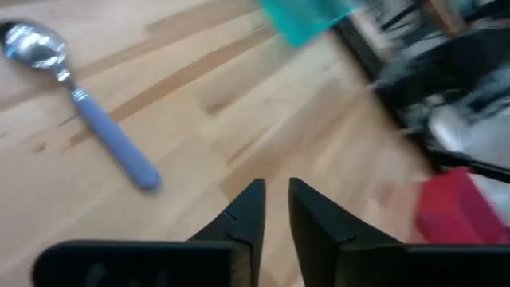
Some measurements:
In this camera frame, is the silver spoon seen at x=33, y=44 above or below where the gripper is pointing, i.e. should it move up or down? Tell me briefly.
Needs to go up.

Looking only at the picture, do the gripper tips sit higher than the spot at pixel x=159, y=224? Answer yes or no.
Yes.

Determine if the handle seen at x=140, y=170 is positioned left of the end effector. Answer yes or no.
Yes

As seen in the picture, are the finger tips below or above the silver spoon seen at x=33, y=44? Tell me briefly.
In the picture, the finger tips are below the silver spoon seen at x=33, y=44.

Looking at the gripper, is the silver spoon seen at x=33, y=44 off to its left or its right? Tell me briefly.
The silver spoon seen at x=33, y=44? left.

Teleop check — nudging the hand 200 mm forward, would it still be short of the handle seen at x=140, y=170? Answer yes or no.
No

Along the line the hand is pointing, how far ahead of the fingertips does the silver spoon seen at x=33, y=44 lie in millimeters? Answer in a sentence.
That'd be 110 mm.

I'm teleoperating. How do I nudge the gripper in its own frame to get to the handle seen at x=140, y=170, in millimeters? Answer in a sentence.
Shift 103 mm to the left, 33 mm down and 90 mm forward.

